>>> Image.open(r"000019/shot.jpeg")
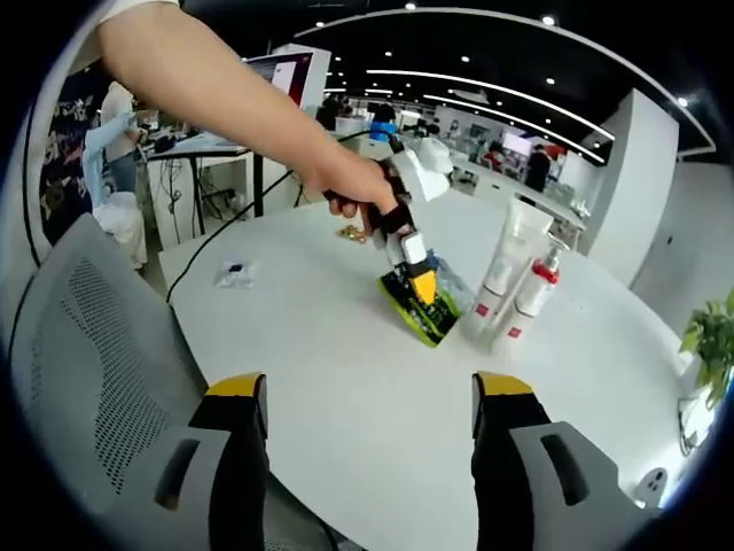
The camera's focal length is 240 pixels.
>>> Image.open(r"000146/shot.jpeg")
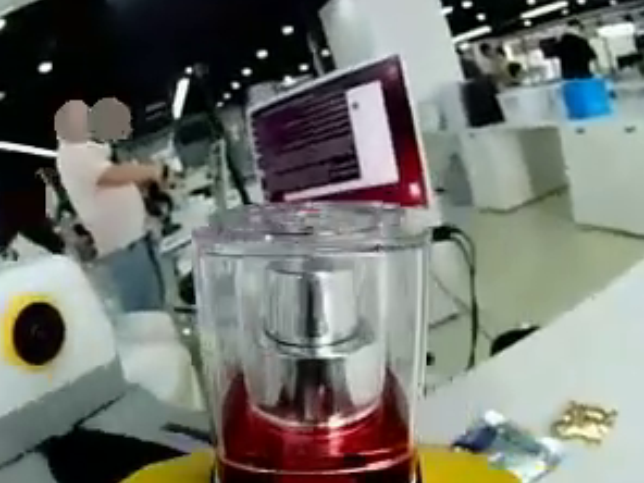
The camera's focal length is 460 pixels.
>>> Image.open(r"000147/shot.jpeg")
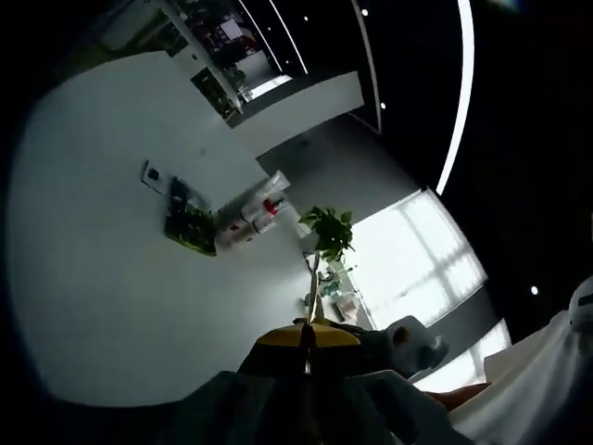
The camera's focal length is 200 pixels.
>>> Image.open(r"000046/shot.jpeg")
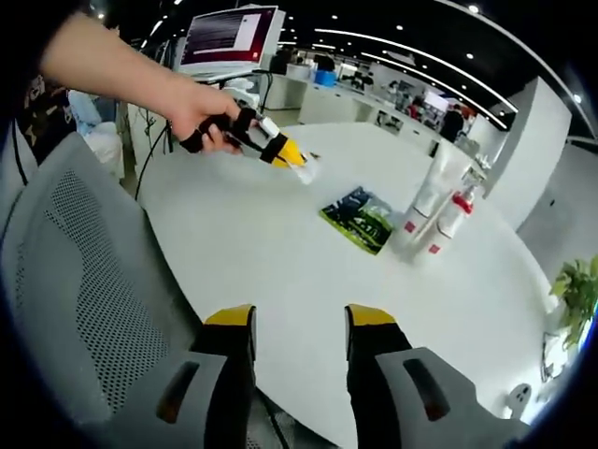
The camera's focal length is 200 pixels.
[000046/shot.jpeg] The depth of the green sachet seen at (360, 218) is 33.3 cm.
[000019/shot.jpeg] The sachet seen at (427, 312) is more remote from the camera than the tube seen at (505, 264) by 5.0 cm.
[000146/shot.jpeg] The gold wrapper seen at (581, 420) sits 41.0 cm from the camera.
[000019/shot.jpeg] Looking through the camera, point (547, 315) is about 37.9 cm away.
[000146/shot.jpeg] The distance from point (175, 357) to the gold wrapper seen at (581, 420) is 145.4 cm.
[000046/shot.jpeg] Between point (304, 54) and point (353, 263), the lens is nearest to point (353, 263).
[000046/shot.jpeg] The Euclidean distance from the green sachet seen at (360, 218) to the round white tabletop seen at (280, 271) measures 17.5 cm.
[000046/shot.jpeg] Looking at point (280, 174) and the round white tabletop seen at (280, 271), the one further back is point (280, 174).
